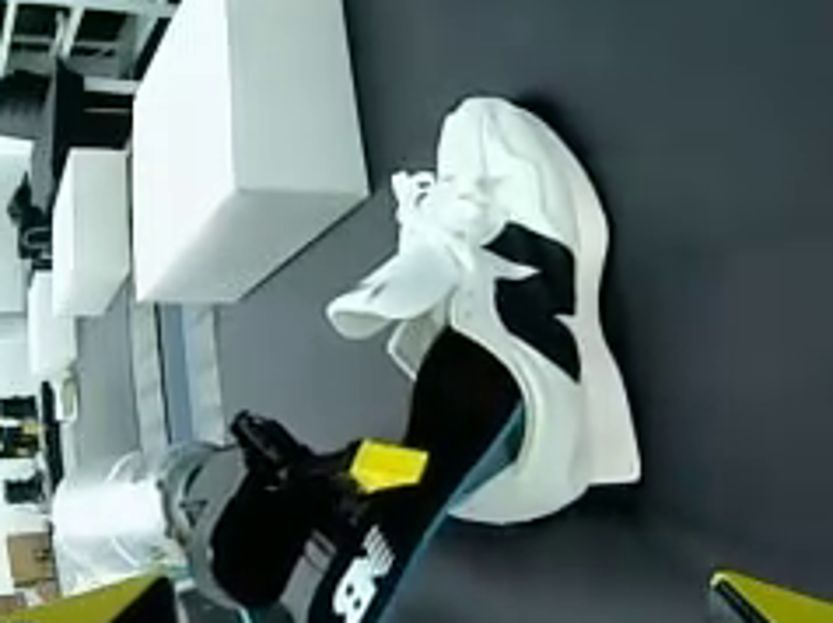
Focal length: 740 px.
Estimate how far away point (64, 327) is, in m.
2.37
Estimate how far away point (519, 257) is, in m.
0.45
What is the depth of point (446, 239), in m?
0.45
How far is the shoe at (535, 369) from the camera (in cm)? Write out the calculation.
True size: about 23.6 cm
Edge pixels: (414, 175), (605, 481)
Size in the image = sqrt((605 - 414)^2 + (481 - 175)^2) = 361 px
Distance = focal length * true size / size in the image = 740 * 23.6 / 361 = 48.4 cm
